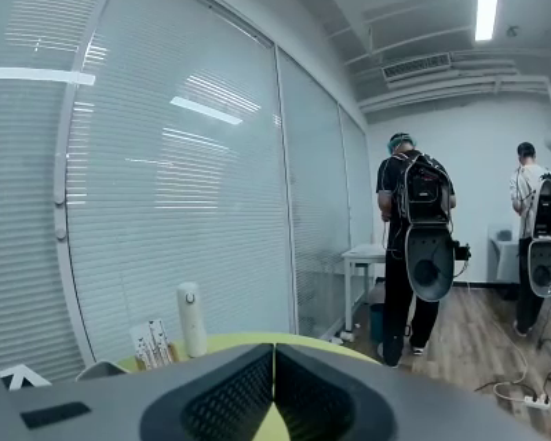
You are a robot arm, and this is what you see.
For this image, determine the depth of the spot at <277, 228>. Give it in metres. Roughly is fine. 1.17 m.
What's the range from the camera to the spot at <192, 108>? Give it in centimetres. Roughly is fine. 79 cm.
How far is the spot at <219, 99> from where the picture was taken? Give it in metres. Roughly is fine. 0.91 m.
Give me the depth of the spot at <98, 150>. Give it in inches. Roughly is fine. 21 in.
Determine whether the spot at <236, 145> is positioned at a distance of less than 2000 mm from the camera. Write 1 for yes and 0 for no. 1
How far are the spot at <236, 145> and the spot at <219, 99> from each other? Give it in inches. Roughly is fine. 9 in.
